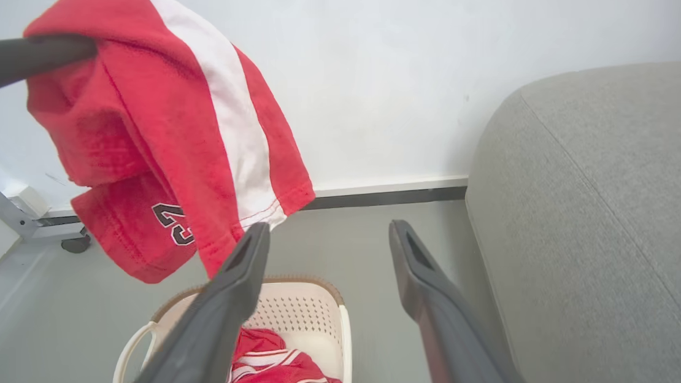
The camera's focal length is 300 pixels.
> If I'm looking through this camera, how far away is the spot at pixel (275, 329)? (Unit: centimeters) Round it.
~52cm.
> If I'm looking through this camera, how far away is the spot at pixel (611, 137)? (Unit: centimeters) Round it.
~29cm.
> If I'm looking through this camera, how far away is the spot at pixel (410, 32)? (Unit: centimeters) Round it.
~50cm.
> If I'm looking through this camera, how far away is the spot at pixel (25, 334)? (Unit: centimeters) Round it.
~61cm.
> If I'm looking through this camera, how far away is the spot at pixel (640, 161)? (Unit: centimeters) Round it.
~26cm.
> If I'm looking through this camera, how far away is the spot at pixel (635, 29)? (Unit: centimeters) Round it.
~47cm.
